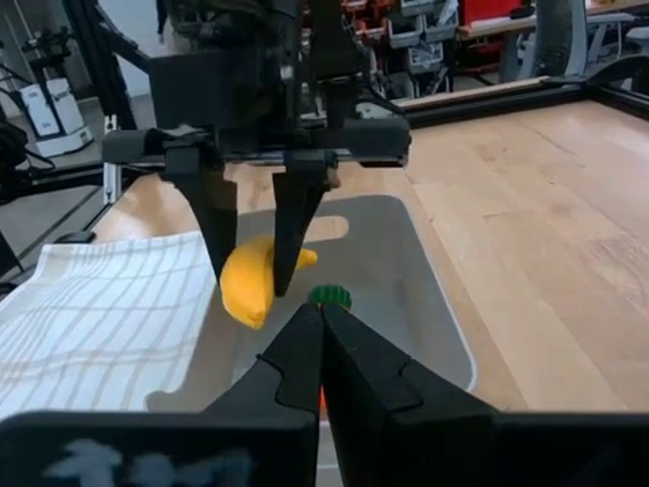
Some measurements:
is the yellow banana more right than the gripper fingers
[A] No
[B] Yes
A

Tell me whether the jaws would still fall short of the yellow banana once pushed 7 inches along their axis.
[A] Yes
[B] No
B

